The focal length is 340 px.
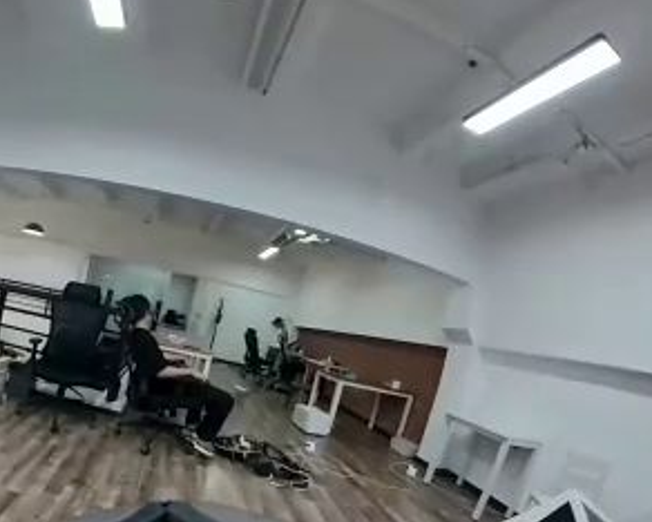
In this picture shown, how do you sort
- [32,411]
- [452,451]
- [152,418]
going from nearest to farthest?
[32,411] < [152,418] < [452,451]

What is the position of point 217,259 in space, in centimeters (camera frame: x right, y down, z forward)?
(-165.0, -5.6, 520.1)

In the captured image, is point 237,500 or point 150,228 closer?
point 237,500

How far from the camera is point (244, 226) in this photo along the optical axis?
5.419 metres

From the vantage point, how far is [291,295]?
5744 mm

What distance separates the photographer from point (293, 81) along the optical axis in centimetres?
338.7

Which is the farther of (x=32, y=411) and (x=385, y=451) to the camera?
(x=385, y=451)

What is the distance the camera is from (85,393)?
2.346 meters

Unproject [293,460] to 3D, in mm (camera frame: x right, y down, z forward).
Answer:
(-167, 1739, 2727)

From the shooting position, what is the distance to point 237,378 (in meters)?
5.206

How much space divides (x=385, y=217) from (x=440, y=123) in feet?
3.535

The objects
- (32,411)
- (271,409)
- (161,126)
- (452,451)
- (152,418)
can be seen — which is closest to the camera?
(32,411)

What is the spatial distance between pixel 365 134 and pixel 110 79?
8.629 ft

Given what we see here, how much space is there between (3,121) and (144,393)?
10.039 feet

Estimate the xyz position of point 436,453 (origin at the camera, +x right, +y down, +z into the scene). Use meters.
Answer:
(1.371, 2.011, 3.614)

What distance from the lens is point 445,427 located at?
373.8 cm

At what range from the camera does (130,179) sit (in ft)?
9.063

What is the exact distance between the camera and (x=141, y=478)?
5.077ft

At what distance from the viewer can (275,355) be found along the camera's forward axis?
5.573 meters

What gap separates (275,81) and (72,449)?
3.720 meters

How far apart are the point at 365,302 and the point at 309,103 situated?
3.627 m

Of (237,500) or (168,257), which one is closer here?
(237,500)

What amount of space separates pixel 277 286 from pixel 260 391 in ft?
6.017
